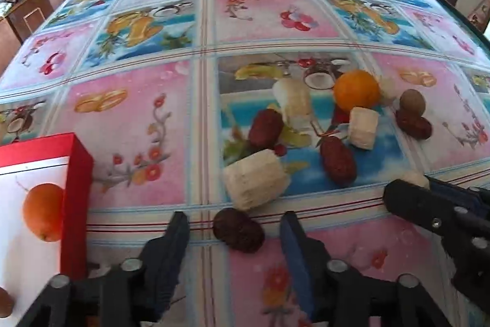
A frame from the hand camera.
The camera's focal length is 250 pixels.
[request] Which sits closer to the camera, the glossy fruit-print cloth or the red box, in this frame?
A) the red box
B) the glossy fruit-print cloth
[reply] A
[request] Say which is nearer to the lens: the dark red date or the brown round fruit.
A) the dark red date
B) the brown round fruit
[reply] A
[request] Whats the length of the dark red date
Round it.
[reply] 3 cm
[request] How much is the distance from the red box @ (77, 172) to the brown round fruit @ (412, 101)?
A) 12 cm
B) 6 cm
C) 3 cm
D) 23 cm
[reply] D
